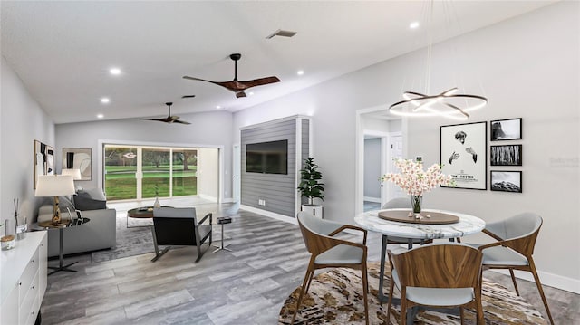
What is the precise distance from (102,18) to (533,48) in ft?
14.9

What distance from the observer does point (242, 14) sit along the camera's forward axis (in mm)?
2941

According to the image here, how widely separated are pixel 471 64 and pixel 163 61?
4079mm

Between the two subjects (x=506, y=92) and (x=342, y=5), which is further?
(x=506, y=92)

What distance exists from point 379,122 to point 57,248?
7309mm

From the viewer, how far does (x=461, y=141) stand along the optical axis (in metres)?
4.23

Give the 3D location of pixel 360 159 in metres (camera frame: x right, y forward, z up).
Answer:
(1.35, 5.85, 0.05)

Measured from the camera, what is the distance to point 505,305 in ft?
9.46

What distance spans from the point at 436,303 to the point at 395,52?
3997 millimetres

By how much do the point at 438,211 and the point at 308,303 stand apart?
171 centimetres

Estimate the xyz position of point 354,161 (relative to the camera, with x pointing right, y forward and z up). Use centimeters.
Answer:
(125, 587, 2)

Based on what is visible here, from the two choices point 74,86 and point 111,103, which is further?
point 111,103

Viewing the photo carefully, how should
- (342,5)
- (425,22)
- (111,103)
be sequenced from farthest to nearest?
(111,103), (425,22), (342,5)

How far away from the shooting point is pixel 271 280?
11.6 feet

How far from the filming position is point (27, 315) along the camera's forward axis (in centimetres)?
206

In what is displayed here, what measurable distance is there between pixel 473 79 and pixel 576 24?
1.10 metres

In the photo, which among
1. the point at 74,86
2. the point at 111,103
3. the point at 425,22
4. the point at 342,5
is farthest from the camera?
the point at 111,103

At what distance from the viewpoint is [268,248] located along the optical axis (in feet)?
15.9

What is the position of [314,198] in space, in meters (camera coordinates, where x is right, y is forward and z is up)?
(0.53, 6.68, -0.80)

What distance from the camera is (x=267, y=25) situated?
130 inches

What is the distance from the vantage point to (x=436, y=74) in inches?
179

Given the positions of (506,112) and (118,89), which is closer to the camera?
(506,112)

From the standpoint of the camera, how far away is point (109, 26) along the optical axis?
8.67 feet
